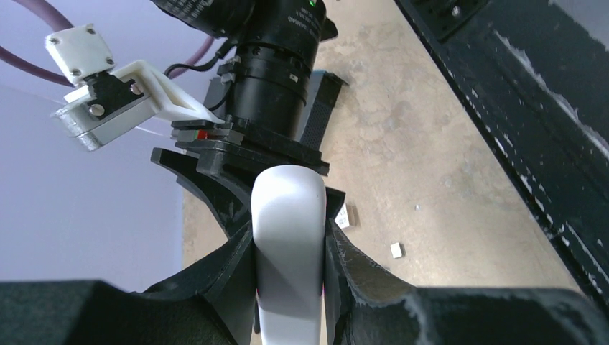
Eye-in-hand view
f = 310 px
Looking through the camera, pixel x=480, y=122 is about 13 in away.
Of pixel x=513, y=159 and pixel x=122, y=268, the one with the larger depth is pixel x=122, y=268.
The photo places pixel x=383, y=205 at a depth of 15 in.
Relative to the camera, pixel x=35, y=276 is deeper than pixel x=591, y=26 by 12 in.
Pixel x=157, y=17 appears at a camera distance of 26 in.
Pixel x=513, y=159 and pixel x=383, y=205 sit about 6 in from each other.
